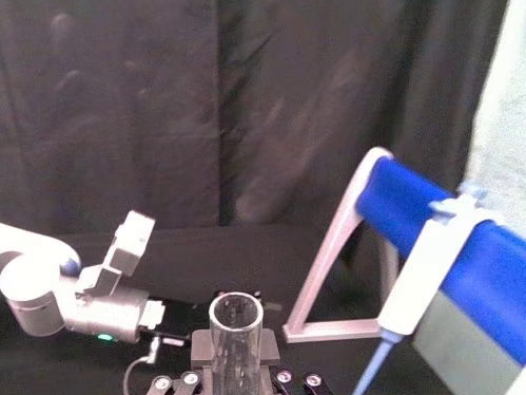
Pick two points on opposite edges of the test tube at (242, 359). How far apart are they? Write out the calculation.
Real span: about 1.8 cm
Edges: (212, 359), (259, 359)
Span in pixels = 259 - 212 = 47 px
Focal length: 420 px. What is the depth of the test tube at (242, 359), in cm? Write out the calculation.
Distance = focal length * real span / span in pixels = 420 * 1.8 / 47 = 16.1 cm
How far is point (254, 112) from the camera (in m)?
0.786
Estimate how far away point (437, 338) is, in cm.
99.5
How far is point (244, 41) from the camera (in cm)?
73.2
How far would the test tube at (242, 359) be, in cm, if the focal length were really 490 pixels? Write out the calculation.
Distance = focal length * real span / span in pixels = 490 * 1.8 / 47 = 18.8 cm
